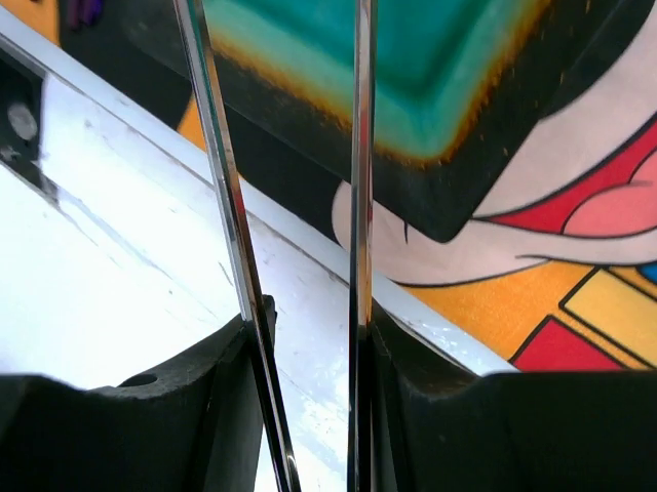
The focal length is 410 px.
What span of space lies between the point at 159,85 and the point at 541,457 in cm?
28.0

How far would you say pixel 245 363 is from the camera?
9.9cm

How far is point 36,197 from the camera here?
36.5 cm

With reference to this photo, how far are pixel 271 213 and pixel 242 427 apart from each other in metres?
0.163

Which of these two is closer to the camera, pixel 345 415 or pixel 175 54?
pixel 175 54

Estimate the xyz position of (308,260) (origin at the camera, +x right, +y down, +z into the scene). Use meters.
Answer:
(-0.013, 0.007, 0.244)

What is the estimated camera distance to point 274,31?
195 millimetres

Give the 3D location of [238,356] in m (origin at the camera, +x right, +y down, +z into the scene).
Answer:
(-0.021, 0.024, 0.092)

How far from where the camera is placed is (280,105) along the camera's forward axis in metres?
0.196

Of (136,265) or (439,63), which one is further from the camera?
(136,265)

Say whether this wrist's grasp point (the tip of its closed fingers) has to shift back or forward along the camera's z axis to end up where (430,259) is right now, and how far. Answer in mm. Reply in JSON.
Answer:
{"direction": "forward", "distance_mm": 55}

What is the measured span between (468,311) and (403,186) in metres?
0.074

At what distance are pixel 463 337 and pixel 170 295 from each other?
22.1 cm

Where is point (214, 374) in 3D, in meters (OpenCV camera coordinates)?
(-0.022, 0.024, 0.078)

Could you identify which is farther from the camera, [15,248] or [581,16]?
[15,248]

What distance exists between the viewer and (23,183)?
36.7 centimetres

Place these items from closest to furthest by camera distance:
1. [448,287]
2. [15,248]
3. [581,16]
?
[581,16]
[448,287]
[15,248]

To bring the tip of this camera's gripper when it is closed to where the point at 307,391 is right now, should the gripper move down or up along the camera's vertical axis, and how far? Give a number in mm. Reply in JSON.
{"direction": "down", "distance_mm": 79}

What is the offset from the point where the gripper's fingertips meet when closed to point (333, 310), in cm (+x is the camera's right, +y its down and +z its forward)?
(0.7, 1.8, 9.8)

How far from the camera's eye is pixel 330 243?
0.233m

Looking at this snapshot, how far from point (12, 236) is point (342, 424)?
38.0 cm

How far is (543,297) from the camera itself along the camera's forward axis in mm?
186

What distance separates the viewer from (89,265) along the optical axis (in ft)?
1.174

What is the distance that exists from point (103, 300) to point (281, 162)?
0.247m

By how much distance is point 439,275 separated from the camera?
204 mm

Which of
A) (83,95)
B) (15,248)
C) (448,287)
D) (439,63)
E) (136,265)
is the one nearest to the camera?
(439,63)

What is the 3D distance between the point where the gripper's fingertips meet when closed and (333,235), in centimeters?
8.1
